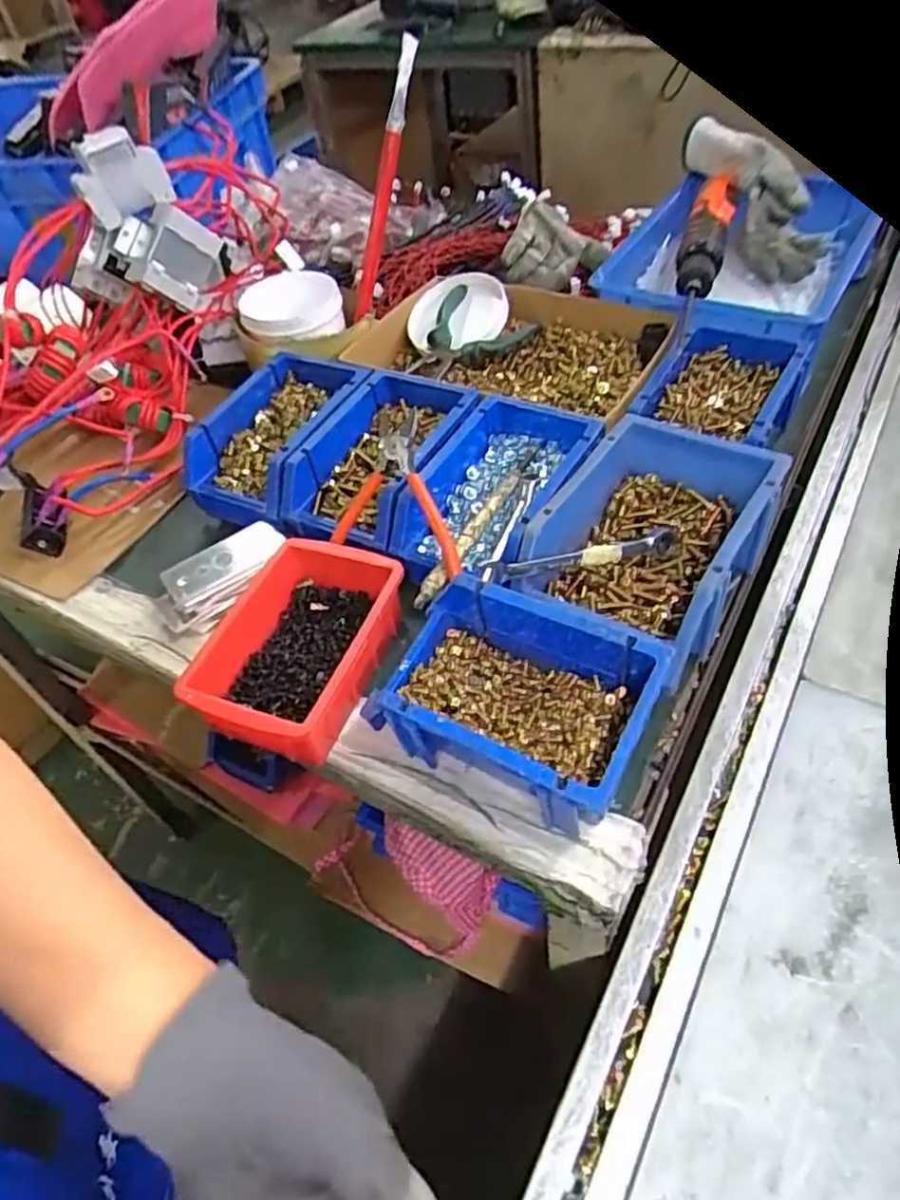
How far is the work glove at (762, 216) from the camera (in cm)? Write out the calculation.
Opposite edges: (703, 116), (805, 278)
True size ≈ 18.9 cm
Apparent size = √((805 − 703)² + (278 − 116)²) = 191 px
Focal length ≈ 700 px
Distance from the camera = focal length × true size / apparent size = 700 × 18.9 / 191 = 69.3 cm
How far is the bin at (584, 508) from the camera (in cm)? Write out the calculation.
Opposite edges: (518, 559), (790, 461)
True size ≈ 19.4 cm
Apparent size = √((790 − 518)² + (559 − 461)²) = 289 px
Distance from the camera = focal length × true size / apparent size = 700 × 19.4 / 289 = 47.0 cm
